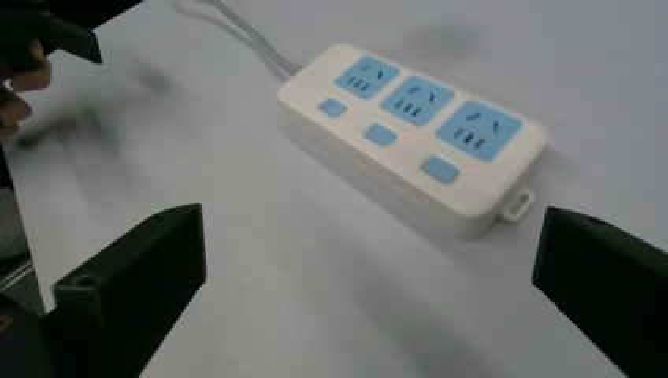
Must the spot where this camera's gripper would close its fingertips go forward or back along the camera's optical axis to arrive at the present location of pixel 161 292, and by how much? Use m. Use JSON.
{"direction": "back", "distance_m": 0.040}

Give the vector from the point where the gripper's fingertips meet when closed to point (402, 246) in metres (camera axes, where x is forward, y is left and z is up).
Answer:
(0.078, -0.029, -0.026)

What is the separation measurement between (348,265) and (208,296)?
0.09 metres

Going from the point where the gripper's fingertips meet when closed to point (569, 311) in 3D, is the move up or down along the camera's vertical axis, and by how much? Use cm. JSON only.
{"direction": "down", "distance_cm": 2.3}

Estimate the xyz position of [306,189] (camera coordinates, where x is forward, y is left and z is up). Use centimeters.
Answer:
(22.8, 1.8, -0.1)

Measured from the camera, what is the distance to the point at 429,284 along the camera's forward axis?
0.18 m

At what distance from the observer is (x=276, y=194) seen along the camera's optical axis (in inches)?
9.15

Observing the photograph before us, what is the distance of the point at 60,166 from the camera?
0.31m

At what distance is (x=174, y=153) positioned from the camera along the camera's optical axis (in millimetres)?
282

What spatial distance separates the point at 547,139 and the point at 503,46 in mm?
117

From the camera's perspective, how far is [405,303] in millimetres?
174

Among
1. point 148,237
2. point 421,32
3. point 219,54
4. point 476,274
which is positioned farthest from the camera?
point 219,54

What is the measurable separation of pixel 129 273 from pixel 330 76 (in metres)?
0.20

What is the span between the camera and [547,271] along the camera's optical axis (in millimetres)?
88

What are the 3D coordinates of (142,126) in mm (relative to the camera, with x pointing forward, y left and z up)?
(314, 176, 57)

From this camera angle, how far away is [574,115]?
21.0 cm

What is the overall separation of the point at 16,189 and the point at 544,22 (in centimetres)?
47.0

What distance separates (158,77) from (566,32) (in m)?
0.37

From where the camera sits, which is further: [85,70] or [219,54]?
[85,70]

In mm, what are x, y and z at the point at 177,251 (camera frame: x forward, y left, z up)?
(79, 36, -14)

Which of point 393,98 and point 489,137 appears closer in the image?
point 489,137

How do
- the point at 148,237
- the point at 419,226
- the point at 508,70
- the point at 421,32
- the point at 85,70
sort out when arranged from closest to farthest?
the point at 148,237 < the point at 419,226 < the point at 508,70 < the point at 421,32 < the point at 85,70

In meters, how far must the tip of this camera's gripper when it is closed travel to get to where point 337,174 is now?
0.12

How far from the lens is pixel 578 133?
20.3 centimetres

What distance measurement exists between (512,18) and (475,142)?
6.25 inches

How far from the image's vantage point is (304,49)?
0.32 meters

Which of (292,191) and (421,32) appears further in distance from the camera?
(421,32)
